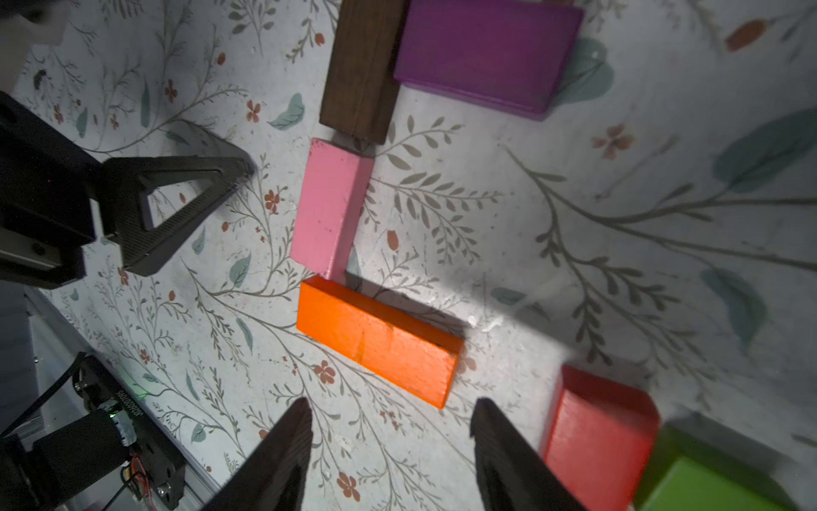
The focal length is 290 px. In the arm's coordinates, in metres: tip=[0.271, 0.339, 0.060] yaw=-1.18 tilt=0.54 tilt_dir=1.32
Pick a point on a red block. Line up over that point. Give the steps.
Red block: pixel (602, 417)
Spot straight below the gripper: (433, 361)
Gap right in the picture ≈ 0.063 m
Gap up in the picture ≈ -0.004 m
Picture right, in the arm's axes = (cos(yaw), sin(yaw)) = (cos(-1.18), sin(-1.18)) = (0.381, -0.925)
Picture up, in the arm's axes = (-sin(yaw), cos(yaw)) = (0.925, 0.381)
Move = gap right × picture right + gap up × picture up = 0.063 × (0.381, -0.925) + (-0.004) × (0.925, 0.381) = (0.020, -0.060) m
Goal = tip + move = (0.271, 0.339) + (0.020, -0.060) = (0.291, 0.279) m
Distance to move = √(0.020² + (-0.060)²) = 0.063 m
Already lined up (within 0.02 m)? 0.063 ≥ 0.02, so no
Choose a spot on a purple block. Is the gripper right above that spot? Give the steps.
Purple block: pixel (483, 52)
Spot straight below the gripper: (433, 361)
Gap right in the picture ≈ 0.017 m
Gap up in the picture ≈ 0.113 m
Picture right, in the arm's axes = (cos(yaw), sin(yaw)) = (cos(-1.18), sin(-1.18)) = (0.381, -0.925)
Picture up, in the arm's axes = (-sin(yaw), cos(yaw)) = (0.925, 0.381)
Move = gap right × picture right + gap up × picture up = 0.017 × (0.381, -0.925) + 0.113 × (0.925, 0.381) = (0.111, 0.027) m
Goal = tip + move = (0.271, 0.339) + (0.111, 0.027) = (0.382, 0.366) m
Distance to move = √(0.111² + 0.027²) = 0.114 m
Lined up (within 0.02 m)? 0.114 ≥ 0.02, so no
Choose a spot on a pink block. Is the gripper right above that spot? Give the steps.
Pink block: pixel (338, 171)
Spot straight below the gripper: (433, 361)
Gap right in the picture ≈ -0.046 m
Gap up in the picture ≈ 0.078 m
Picture right, in the arm's axes = (cos(yaw), sin(yaw)) = (cos(-1.18), sin(-1.18)) = (0.381, -0.925)
Picture up, in the arm's axes = (-sin(yaw), cos(yaw)) = (0.925, 0.381)
Move = gap right × picture right + gap up × picture up = -0.046 × (0.381, -0.925) + 0.078 × (0.925, 0.381) = (0.055, 0.072) m
Goal = tip + move = (0.271, 0.339) + (0.055, 0.072) = (0.326, 0.411) m
Distance to move = √(0.055² + 0.072²) = 0.091 m
Lined up (within 0.02 m)? 0.091 ≥ 0.02, so no
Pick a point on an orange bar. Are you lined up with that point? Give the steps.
Orange bar: pixel (398, 346)
Spot straight below the gripper: (433, 361)
Gap right in the picture ≈ -0.017 m
Gap up in the picture ≈ 0.003 m
Picture right, in the arm's axes = (cos(yaw), sin(yaw)) = (cos(-1.18), sin(-1.18)) = (0.381, -0.925)
Picture up, in the arm's axes = (-sin(yaw), cos(yaw)) = (0.925, 0.381)
Move = gap right × picture right + gap up × picture up = -0.017 × (0.381, -0.925) + 0.003 × (0.925, 0.381) = (-0.004, 0.017) m
Goal = tip + move = (0.271, 0.339) + (-0.004, 0.017) = (0.267, 0.356) m
Distance to move = √((-0.004)² + 0.017²) = 0.017 m
Lined up (within 0.02 m)? 0.017 < 0.02, so yes
